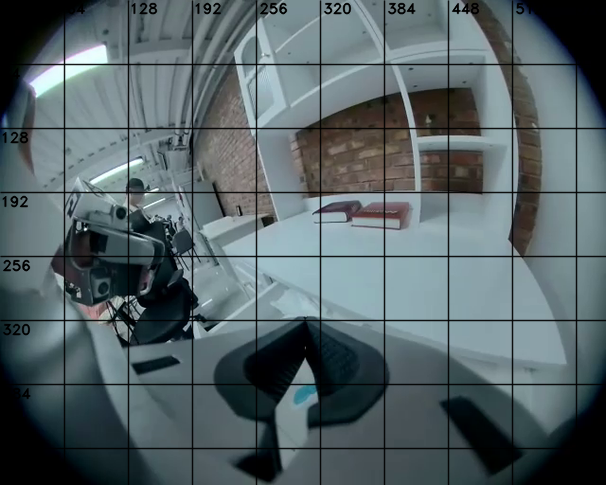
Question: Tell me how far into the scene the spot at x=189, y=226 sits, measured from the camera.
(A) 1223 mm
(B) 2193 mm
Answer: B

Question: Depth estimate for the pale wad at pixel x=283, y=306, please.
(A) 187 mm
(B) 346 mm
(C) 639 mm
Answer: B

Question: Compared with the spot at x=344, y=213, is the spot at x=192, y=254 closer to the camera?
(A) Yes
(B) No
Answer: B

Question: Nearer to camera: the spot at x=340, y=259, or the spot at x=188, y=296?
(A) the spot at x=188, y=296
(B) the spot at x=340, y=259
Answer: B

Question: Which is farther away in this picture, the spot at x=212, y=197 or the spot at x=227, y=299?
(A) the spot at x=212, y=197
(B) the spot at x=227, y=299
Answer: A

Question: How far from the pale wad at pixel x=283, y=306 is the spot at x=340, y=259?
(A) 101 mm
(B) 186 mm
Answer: B

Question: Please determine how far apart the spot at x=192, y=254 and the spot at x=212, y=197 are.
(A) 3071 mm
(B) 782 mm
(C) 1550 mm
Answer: C

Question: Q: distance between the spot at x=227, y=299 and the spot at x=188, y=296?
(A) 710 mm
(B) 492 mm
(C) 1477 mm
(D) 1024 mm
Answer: A

